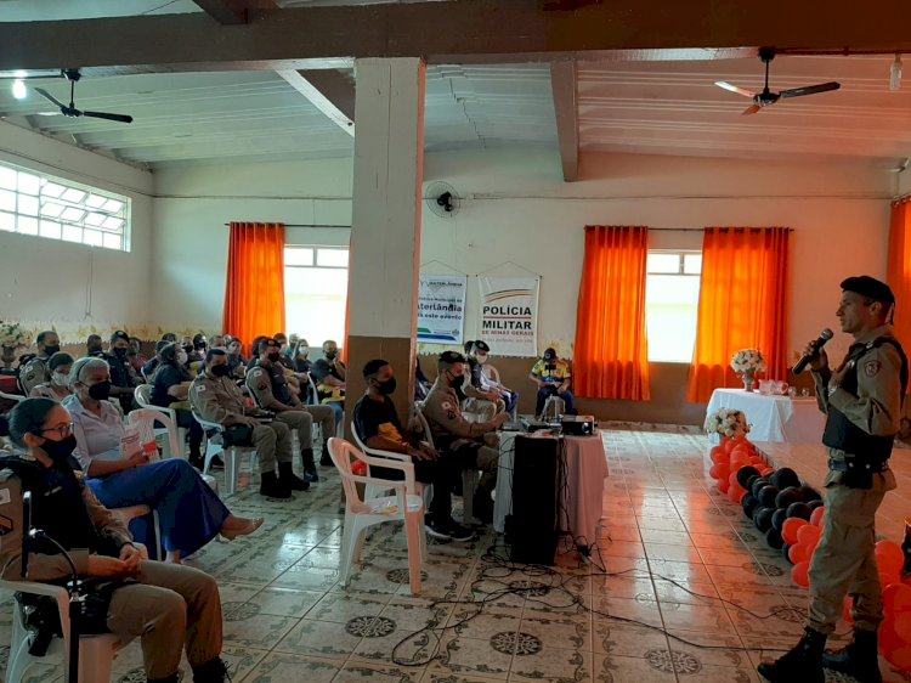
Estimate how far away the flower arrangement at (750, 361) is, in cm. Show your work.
Opposite edges: (730, 363), (766, 363)
Physical size ≈ 37.3 cm
Size in pixels = 766 − 730 = 36 px
Focal length ≈ 680 px
Distance = focal length × physical size ÷ size in pixels = 680 × 37.3 ÷ 36 = 704.6 cm
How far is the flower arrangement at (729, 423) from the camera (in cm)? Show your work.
Opposite edges: (704, 426), (749, 426)
Physical size ≈ 38.3 cm
Size in pixels = 749 − 704 = 45 px
Distance = focal length × physical size ÷ size in pixels = 680 × 38.3 ÷ 45 = 578.8 cm
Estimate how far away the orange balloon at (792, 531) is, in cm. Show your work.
Opposite edges: (782, 524), (808, 524)
Physical size ≈ 13.8 cm
Size in pixels = 808 − 782 = 26 px
Distance = focal length × physical size ÷ size in pixels = 680 × 13.8 ÷ 26 = 360.9 cm
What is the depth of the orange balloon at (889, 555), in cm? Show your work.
Opposite edges: (889, 540), (889, 573)
Physical size ≈ 13.8 cm
Size in pixels = 573 − 540 = 33 px
Distance = focal length × physical size ÷ size in pixels = 680 × 13.8 ÷ 33 = 284.4 cm
